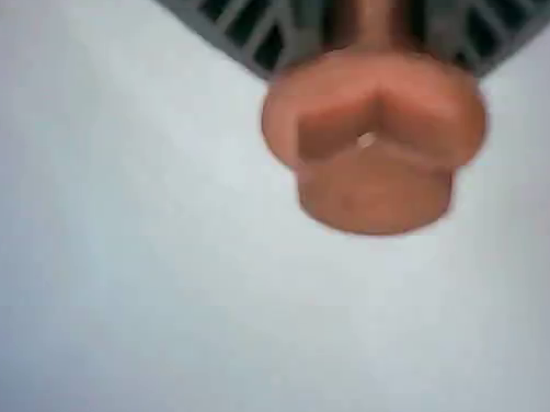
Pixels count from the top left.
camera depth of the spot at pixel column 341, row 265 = 18.6 centimetres
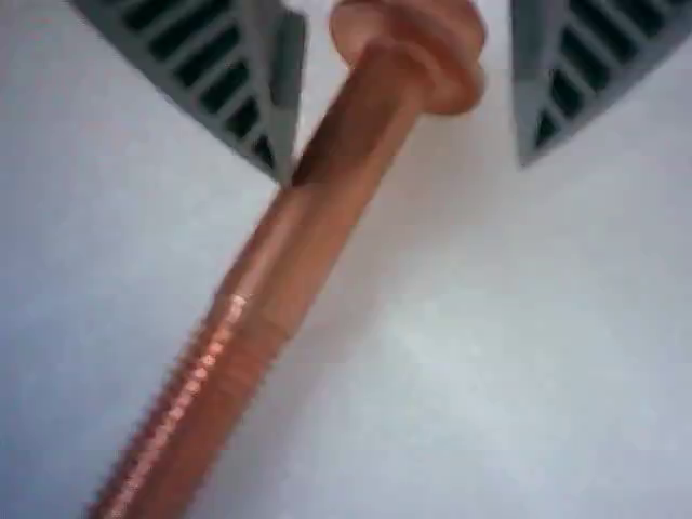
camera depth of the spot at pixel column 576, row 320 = 15.9 centimetres
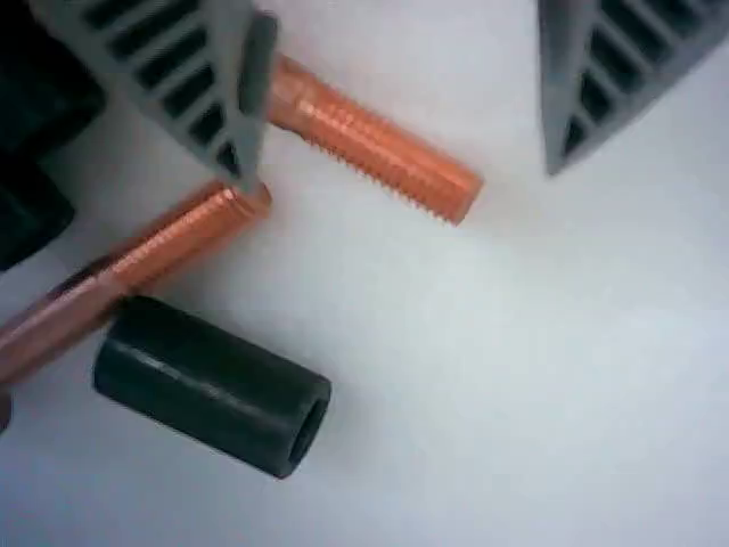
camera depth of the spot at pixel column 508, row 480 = 16.6 centimetres
